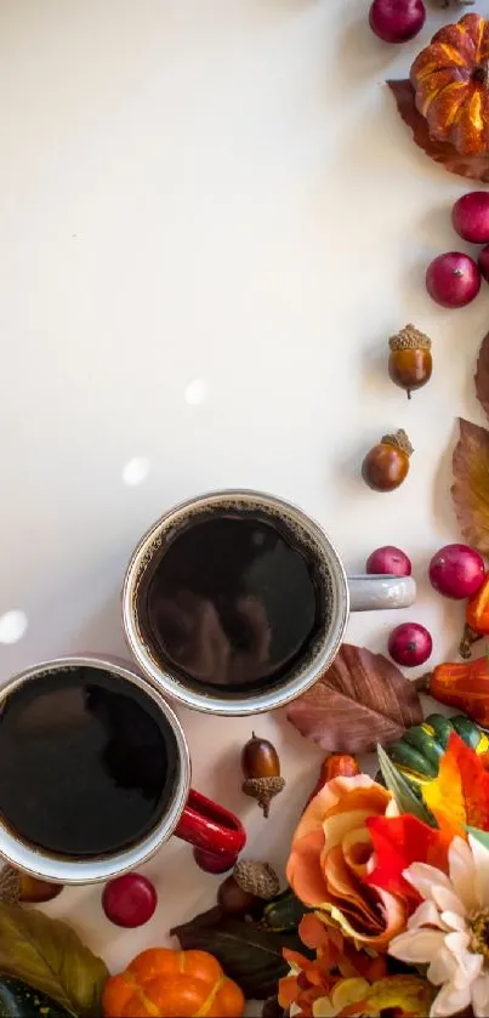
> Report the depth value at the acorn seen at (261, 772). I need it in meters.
0.670 meters
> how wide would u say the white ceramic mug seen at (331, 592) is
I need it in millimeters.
88 millimeters
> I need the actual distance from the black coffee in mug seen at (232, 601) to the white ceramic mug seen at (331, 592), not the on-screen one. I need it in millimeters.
44 millimeters
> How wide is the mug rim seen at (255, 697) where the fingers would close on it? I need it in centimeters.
8.9 centimeters
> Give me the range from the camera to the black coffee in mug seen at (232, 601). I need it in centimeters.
65.0 centimeters
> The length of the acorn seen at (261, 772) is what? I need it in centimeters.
3.6 centimeters
